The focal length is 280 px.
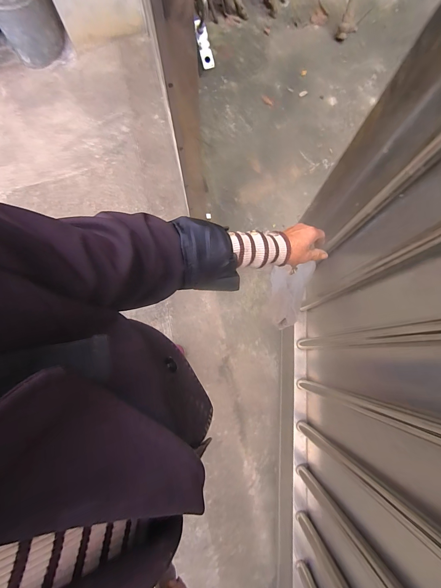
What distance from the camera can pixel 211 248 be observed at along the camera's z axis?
1.238ft

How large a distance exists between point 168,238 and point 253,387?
0.929m

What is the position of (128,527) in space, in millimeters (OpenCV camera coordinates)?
(-71, 180, 218)

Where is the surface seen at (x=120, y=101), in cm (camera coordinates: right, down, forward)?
(-49.4, -94.9, 138.9)

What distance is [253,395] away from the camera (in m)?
1.129

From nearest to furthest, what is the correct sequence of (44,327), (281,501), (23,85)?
(44,327) < (281,501) < (23,85)

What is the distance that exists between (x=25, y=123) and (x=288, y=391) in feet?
5.837

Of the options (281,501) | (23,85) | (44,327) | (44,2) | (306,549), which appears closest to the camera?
(44,327)

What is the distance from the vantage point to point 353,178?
62.7 cm

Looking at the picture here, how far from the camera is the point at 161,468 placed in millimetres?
186

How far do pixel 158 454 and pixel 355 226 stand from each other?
0.575m

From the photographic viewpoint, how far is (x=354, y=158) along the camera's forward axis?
2.001 ft

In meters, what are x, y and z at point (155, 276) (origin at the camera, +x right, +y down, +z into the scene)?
(-0.077, -0.021, 0.335)

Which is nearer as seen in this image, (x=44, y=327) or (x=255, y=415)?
(x=44, y=327)

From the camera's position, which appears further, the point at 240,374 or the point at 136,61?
the point at 136,61

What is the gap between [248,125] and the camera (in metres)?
1.379

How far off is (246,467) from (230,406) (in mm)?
238

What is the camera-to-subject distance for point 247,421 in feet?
3.569

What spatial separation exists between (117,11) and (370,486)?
195.2 cm

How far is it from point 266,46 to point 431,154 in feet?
5.055

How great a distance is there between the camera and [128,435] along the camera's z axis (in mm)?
183

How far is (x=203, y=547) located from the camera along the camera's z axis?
1.024 meters
